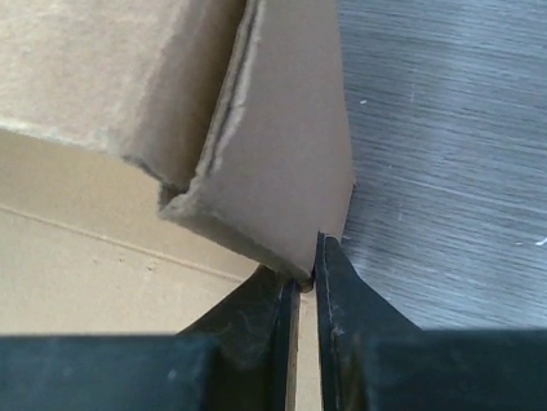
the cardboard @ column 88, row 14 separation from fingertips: 96 mm
